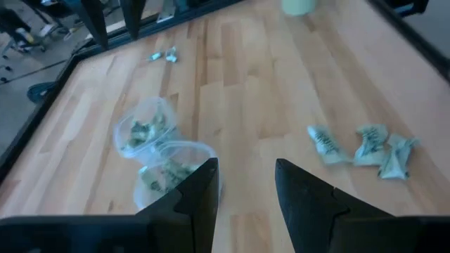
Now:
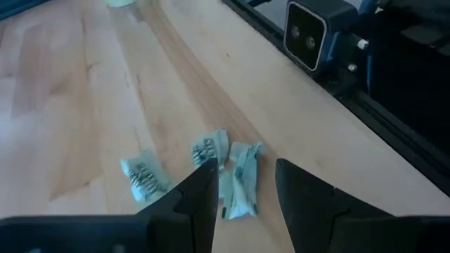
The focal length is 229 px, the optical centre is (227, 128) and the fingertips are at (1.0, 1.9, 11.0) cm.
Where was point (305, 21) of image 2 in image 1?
out of view
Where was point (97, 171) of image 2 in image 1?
[287, 129]
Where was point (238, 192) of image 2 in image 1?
[395, 163]
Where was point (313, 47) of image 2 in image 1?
out of view
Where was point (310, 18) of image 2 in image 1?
out of view
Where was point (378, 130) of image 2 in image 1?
out of view
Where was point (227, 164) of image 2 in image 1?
[384, 146]
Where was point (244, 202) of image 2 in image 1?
[399, 169]
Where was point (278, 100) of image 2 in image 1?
[433, 112]
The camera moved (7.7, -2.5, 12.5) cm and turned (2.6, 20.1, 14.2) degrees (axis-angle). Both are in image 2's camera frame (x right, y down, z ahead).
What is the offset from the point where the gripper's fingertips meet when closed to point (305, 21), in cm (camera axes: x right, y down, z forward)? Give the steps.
Same point in image 1: out of view, so can't triangulate
Depth ≈ 16.2 cm
Right of the camera ≈ 5.6 cm
Down from the camera ≈ -7.7 cm
From the fingertips = (right, down, depth) − fingertips = (5.6, -7.7, 16.2) − (1.0, 1.9, 11.0) = (4.6, -9.6, 5.2) cm
If I closed now, would that point be between the fingertips? no
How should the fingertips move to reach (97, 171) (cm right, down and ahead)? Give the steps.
Same point in image 1: (287, 129)
Lens distortion: small
With the camera's turn undone = (287, 129) rotated by (-2.6, -20.1, -14.2) degrees = (206, 135)
Shift in x = 206 − 97 = 109 px
Pixels from centre = 206 − 227 = -21 px
Depth = (focal length × move right − pixels from centre × move ahead) / shift = (229 × 7.7 − (-21) × 12.5) / 109 = (1763.3 − (-262.5)) / 109 = 2025.8 / 109 = 18.6 cm
Right of the camera = (x − centre x) × depth / focal length = (97 − 227) × 18.6 / 229 = -10.6 cm
Down from the camera = (y − centre y) × depth / focal length = (171 − 128) × 18.6 / 229 = 3.5 cm
From the fingertips = (right, down, depth) − fingertips = (-10.6, 3.5, 18.6) − (1.0, 1.9, 11.0) = (-11.6, 1.6, 7.6) cm
If I closed now, would that point be between the fingertips? no
